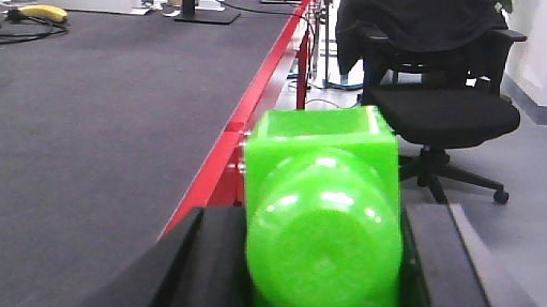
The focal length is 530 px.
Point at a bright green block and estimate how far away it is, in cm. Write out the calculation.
Position in the image: (322, 185)
Endpoints: (247, 242), (401, 237)
Apparent span = √((401 − 247)² + (242 − 237)²) = 154 px
Real span ≈ 2.6 cm
Depth = focal length × real span / apparent span = 530 × 2.6 / 154 = 8.9 cm
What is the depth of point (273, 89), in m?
1.16
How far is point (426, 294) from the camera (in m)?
0.08
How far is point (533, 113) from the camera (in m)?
2.96
